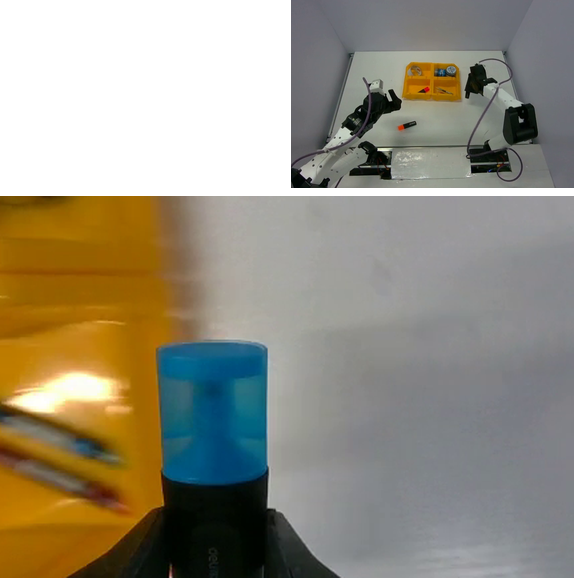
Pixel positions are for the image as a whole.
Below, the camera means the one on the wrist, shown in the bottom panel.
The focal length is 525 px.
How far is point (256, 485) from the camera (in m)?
0.125
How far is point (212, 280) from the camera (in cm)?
22.5
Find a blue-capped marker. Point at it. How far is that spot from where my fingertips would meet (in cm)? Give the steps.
Where the fingertips would meet: pixel (216, 523), depth ≈ 14.9 cm
Blue-capped marker: pixel (214, 486), depth ≈ 12.0 cm
Ahead = object depth − fingertip depth = 12.0 − 14.9 = -2.9 cm
Right of the fingertips ≈ 0.1 cm
Down from the fingertips ≈ -1.2 cm
Distance = √(ahead² + right² + down²) = √((-2.9)² + 0.1² + (-1.2)²) = 3.1 cm
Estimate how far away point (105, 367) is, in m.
0.239
